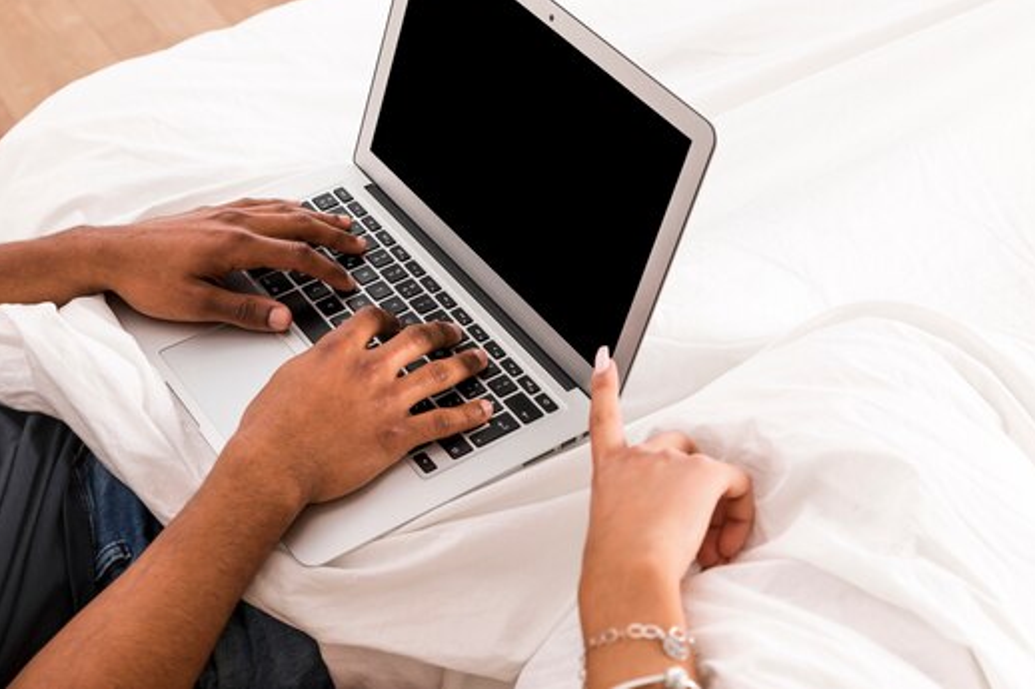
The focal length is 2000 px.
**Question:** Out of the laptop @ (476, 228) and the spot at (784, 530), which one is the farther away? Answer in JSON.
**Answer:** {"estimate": "laptop @ (476, 228)"}

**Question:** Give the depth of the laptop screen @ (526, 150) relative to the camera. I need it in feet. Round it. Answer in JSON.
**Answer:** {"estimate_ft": 4}

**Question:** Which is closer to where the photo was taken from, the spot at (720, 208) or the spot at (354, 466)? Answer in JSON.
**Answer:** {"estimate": "spot at (354, 466)"}

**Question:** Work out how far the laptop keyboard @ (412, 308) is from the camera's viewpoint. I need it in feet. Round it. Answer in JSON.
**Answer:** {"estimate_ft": 5}

